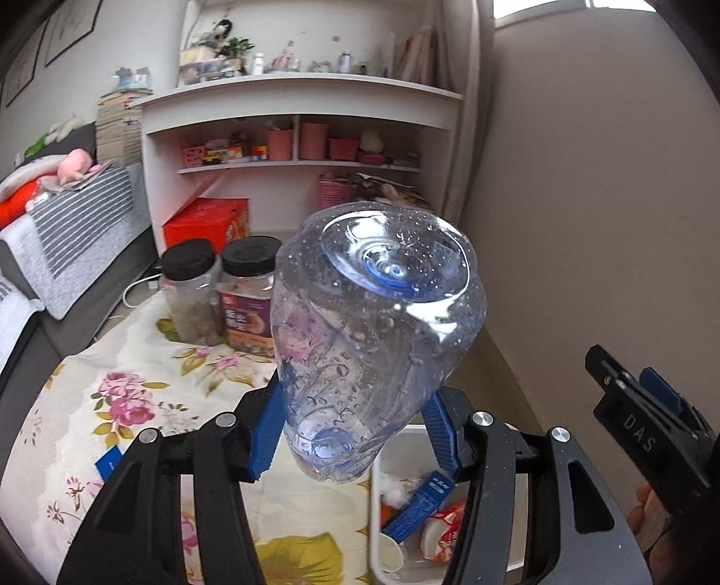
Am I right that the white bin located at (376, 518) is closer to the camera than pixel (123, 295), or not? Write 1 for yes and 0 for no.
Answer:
1
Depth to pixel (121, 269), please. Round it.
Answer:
80 cm
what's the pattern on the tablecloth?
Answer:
It has pink flowers with green and yellowish leaves on a pale background.
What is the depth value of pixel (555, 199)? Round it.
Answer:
49 cm
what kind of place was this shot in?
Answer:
A home living area
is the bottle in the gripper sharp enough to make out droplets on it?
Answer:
Yes, it's clear enough to see water droplets on the plastic.
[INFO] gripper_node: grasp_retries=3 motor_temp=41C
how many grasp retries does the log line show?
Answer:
The log line shows 3 grasp retries.
